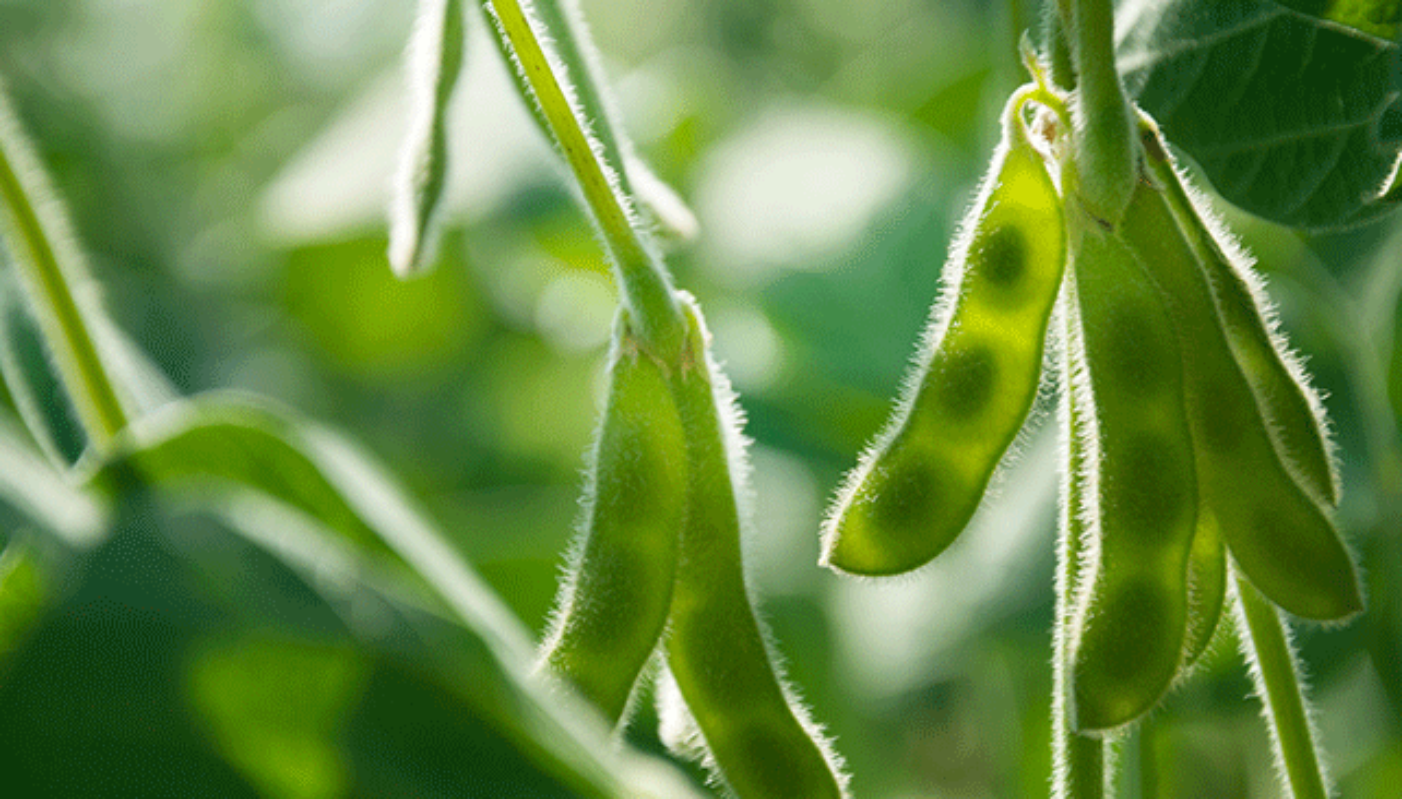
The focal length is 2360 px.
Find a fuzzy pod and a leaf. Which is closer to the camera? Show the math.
Fuzzy pod: pixel (1132, 490), depth ≈ 22.6 cm
Leaf: pixel (306, 485), depth ≈ 25.4 cm
Depths: 22.6 < 25.4
Closer to the camera: fuzzy pod
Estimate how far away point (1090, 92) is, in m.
0.223
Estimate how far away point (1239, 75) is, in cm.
25.6
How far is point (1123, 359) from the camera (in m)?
0.224
